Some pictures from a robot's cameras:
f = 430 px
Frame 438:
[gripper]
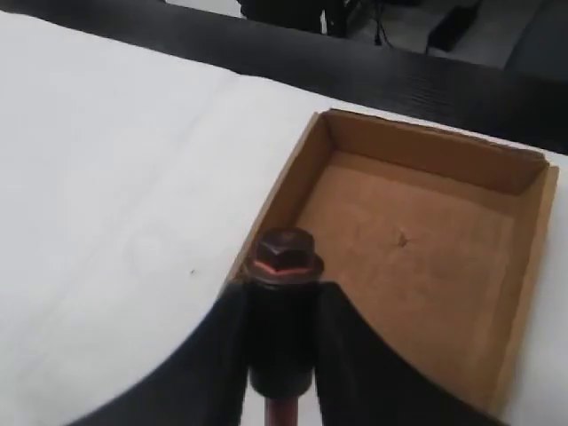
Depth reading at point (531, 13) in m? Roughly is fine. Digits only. 1.35
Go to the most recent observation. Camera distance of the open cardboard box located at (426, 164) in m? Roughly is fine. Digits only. 0.31
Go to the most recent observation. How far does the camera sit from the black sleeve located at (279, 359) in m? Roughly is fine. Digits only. 0.11
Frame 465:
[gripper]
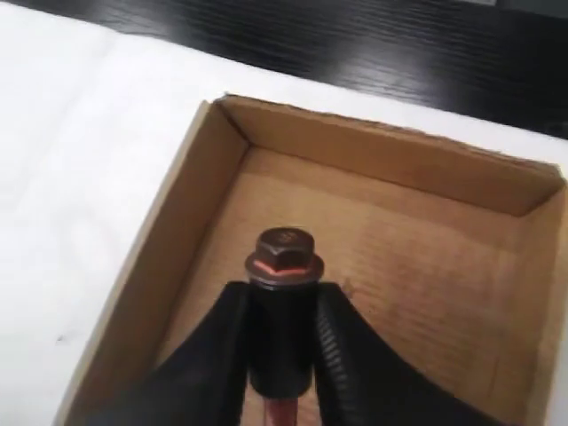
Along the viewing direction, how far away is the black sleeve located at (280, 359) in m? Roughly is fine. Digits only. 0.11
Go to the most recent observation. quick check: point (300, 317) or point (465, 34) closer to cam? point (300, 317)
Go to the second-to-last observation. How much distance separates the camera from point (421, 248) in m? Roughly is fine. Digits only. 0.29
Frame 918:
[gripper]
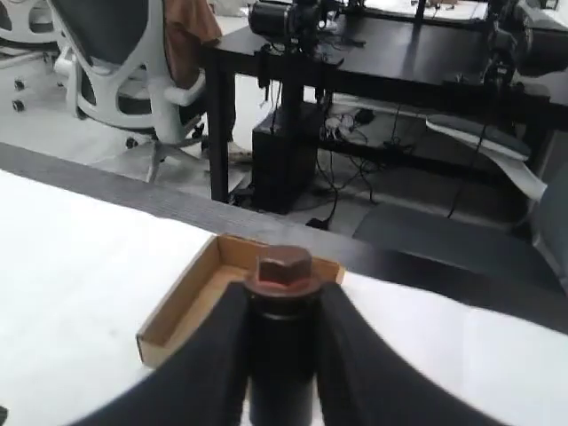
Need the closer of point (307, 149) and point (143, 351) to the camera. point (143, 351)
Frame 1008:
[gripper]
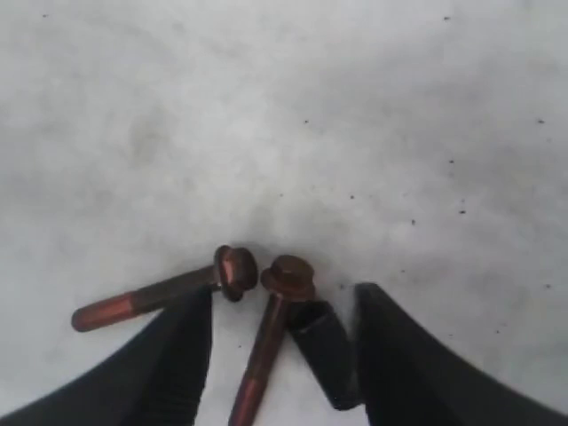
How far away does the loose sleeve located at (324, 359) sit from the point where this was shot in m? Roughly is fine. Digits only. 0.15
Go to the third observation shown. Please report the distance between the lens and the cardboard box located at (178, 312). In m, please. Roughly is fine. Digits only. 0.43
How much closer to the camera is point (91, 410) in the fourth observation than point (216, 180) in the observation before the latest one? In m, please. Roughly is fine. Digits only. 1.54
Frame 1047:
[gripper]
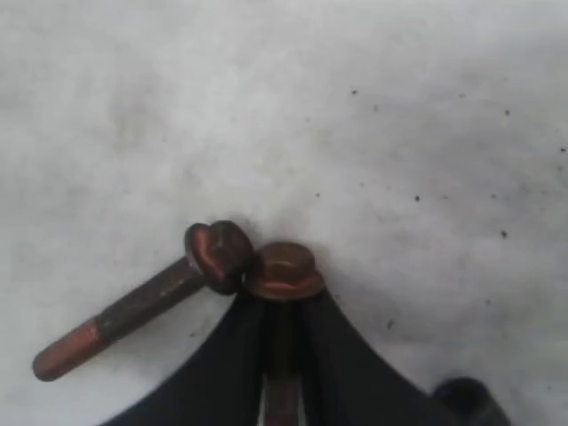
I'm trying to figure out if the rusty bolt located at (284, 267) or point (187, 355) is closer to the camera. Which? rusty bolt located at (284, 267)
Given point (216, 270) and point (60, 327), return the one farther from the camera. point (60, 327)
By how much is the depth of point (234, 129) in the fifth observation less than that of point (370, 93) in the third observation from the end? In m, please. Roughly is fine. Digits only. 1.12
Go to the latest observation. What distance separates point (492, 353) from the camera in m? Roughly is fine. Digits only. 0.12
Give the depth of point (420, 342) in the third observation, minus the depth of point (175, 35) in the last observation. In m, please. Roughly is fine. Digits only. 0.33
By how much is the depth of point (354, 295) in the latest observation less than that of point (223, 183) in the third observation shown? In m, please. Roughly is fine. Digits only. 1.49
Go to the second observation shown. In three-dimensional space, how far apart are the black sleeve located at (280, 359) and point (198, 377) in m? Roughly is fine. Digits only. 0.04
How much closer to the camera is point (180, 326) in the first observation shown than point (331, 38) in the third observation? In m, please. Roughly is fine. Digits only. 1.22
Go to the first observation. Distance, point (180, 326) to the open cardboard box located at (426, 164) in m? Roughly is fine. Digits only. 0.20
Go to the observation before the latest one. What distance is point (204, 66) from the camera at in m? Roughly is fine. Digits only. 0.15
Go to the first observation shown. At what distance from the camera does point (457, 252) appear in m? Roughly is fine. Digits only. 0.28
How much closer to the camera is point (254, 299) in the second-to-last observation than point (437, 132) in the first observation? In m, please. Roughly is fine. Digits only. 0.12
